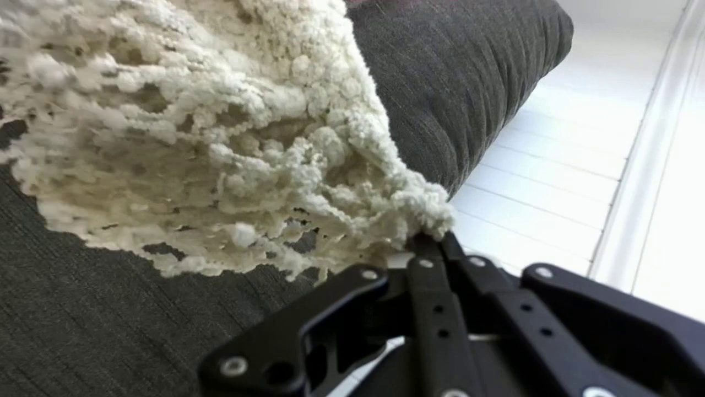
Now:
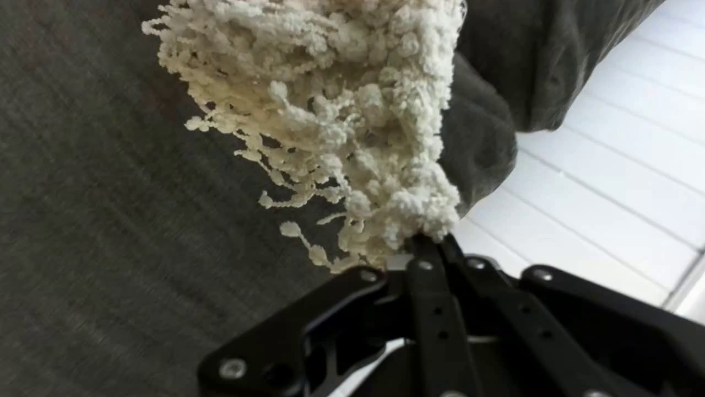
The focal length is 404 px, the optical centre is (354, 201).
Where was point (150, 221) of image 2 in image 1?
out of view
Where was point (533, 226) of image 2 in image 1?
hidden
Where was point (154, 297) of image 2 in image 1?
out of view
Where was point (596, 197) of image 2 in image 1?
hidden
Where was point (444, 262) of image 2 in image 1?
on the gripper
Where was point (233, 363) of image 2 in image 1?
on the gripper
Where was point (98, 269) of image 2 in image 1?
out of view
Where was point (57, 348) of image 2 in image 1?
out of view
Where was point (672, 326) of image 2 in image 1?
on the gripper
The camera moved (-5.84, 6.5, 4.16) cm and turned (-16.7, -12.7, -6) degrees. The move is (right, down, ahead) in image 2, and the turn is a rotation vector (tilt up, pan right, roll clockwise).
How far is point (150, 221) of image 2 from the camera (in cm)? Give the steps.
In image 1: out of view, so can't triangulate
Depth ≈ 32.0 cm
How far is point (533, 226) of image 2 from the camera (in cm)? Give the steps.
In image 1: hidden, so can't triangulate
Depth ≈ 151.6 cm
